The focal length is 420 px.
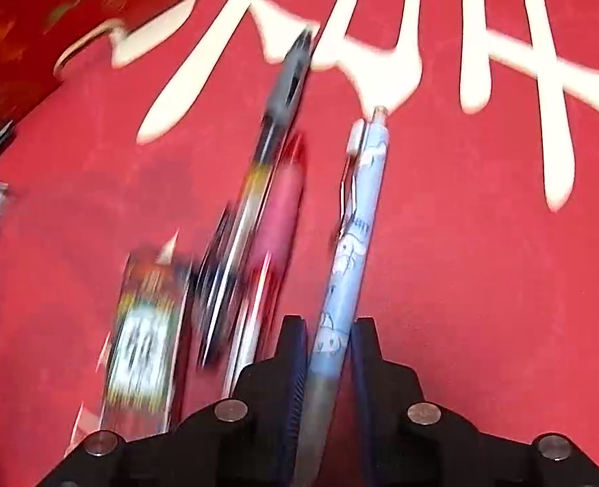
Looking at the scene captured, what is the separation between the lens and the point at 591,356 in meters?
0.121

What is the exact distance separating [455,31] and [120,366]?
197 millimetres

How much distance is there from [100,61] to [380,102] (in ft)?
0.443

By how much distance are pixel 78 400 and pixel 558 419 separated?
16.3cm

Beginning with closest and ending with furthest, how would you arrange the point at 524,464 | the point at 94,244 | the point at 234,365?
the point at 524,464 < the point at 234,365 < the point at 94,244

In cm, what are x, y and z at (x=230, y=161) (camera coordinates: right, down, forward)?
(-2.6, -3.0, 15.2)

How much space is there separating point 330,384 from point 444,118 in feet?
0.358

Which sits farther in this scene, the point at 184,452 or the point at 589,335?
the point at 589,335

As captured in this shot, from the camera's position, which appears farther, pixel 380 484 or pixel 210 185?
pixel 210 185

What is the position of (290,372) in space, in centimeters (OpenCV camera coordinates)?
(-0.2, 3.0, 9.6)

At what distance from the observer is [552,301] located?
129mm

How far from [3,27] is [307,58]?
13.1cm

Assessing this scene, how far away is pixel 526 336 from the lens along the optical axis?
12.6 cm

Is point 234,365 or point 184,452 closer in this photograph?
point 184,452

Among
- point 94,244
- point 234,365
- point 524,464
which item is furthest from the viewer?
point 94,244

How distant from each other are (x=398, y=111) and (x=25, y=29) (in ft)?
0.534

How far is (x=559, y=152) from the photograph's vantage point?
0.149 metres

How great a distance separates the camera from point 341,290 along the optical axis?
0.130m

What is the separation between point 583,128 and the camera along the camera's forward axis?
0.503 ft

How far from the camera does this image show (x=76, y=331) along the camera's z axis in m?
0.132

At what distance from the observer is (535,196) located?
0.143 meters

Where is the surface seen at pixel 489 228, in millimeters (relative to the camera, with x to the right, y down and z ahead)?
(67, -5, 139)

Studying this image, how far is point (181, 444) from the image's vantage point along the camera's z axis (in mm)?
70
